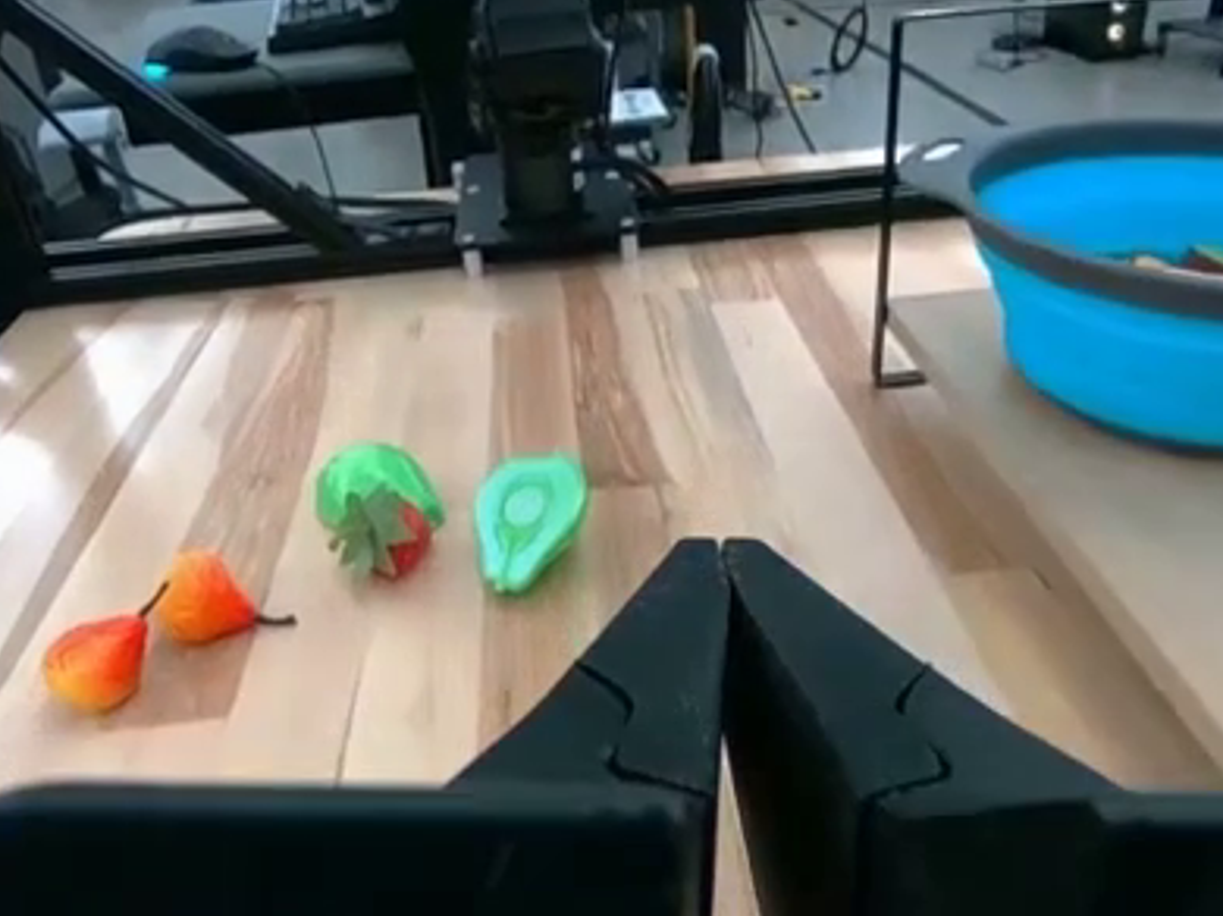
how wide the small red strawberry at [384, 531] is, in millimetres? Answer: 39 millimetres
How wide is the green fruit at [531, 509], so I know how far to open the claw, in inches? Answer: 1.7 inches
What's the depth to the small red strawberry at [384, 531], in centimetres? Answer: 40.5 centimetres
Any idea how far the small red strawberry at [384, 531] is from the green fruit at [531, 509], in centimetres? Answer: 5.9 centimetres
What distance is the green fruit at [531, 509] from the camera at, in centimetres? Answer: 41.3 centimetres
